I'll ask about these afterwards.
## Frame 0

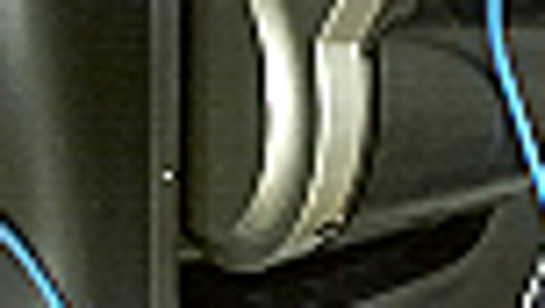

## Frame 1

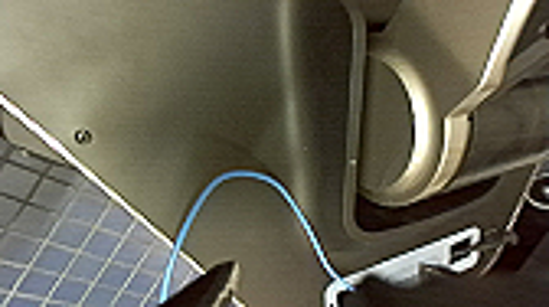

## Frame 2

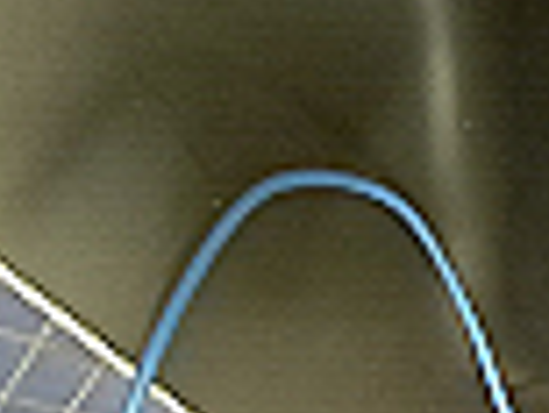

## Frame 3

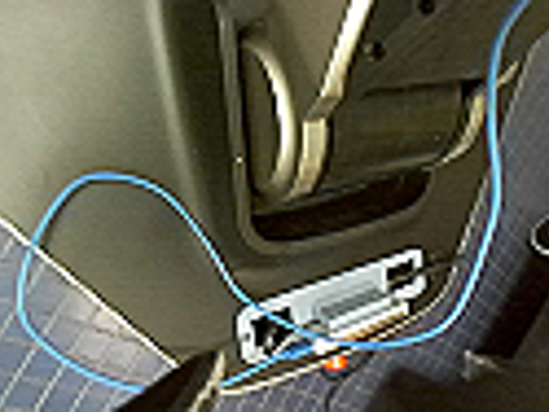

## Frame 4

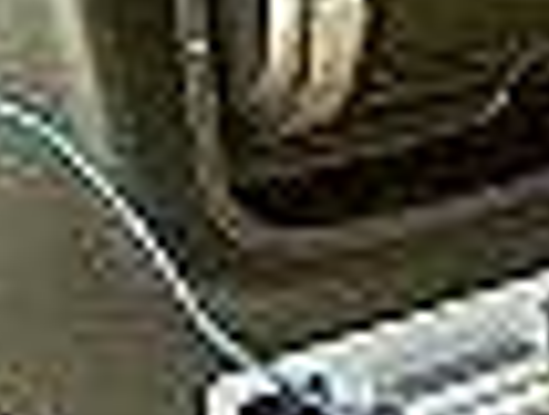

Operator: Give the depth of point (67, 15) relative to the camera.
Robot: 32.9 centimeters.
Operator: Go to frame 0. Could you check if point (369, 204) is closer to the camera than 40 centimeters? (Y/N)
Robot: Y.
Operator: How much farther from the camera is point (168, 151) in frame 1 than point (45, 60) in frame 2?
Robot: 3.5 centimeters.
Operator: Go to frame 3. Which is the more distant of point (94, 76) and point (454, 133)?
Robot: Point (454, 133).
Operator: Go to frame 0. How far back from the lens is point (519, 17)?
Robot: 22.5 centimeters.
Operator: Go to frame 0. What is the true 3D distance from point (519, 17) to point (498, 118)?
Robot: 3.7 centimeters.
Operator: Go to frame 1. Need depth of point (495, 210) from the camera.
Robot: 35.8 centimeters.
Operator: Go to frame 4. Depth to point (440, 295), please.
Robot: 40.6 centimeters.
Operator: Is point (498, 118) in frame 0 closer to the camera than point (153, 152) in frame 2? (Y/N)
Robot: N.
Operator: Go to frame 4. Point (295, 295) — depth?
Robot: 37.6 centimeters.
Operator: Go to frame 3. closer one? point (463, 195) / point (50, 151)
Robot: Point (50, 151).
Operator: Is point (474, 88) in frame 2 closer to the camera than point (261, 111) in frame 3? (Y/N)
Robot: Y.
